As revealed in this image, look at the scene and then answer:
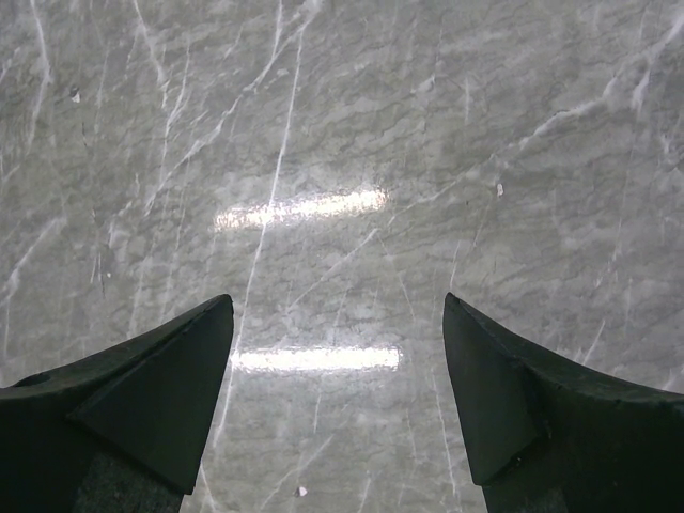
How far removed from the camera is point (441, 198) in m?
0.275

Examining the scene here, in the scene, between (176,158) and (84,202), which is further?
(84,202)

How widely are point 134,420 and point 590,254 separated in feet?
0.828

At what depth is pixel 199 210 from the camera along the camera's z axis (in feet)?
1.096

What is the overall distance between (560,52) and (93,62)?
0.367m

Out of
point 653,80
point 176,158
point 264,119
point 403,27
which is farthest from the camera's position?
point 176,158

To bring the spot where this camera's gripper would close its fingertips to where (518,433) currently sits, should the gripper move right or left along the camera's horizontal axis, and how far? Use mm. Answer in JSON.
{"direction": "right", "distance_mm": 38}

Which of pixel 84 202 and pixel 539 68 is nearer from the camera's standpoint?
pixel 539 68

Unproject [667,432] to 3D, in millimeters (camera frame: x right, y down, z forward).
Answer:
(35, 20, 46)

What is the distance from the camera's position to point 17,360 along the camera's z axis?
16.19 inches

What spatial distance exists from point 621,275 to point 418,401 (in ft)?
0.490

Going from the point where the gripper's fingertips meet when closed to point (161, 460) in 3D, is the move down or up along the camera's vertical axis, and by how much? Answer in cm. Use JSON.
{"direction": "down", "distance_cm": 2.8}

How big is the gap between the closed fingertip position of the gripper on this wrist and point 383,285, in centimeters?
14.4

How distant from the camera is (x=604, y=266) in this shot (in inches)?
9.75

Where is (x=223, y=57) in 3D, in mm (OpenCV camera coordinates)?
(-97, -151, 319)

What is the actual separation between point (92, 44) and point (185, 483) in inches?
15.41

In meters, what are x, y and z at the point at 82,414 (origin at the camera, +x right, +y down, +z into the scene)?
(-0.043, 0.026, 0.067)

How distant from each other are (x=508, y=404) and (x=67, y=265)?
41.7cm

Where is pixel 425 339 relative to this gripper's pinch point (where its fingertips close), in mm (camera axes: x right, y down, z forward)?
(56, 39, 134)

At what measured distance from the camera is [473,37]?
26.3cm

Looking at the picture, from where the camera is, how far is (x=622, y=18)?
238mm

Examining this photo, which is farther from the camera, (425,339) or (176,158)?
(176,158)

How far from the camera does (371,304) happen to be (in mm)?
294

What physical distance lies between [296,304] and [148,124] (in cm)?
19.5

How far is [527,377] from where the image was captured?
7.9cm

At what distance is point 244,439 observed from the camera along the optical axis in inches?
13.13

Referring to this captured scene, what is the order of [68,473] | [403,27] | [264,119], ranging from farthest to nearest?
[264,119] → [403,27] → [68,473]
